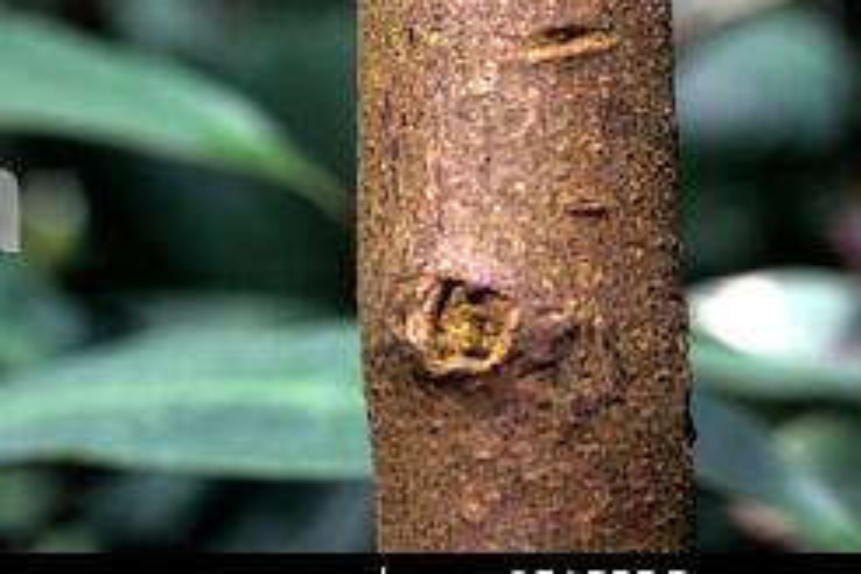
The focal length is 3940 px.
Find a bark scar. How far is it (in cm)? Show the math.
Location: (463, 327)
Edge pixels: (407, 337), (519, 316)
Size in pixels = √((519 − 407)² + (337 − 316)²) = 114 px
True size ≈ 1.8 cm
Distance = focal length × true size / size in pixels = 3940 × 1.8 / 114 = 62.2 cm
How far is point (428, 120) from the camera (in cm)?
61.2
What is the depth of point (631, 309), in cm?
61.1
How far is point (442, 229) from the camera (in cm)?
60.8
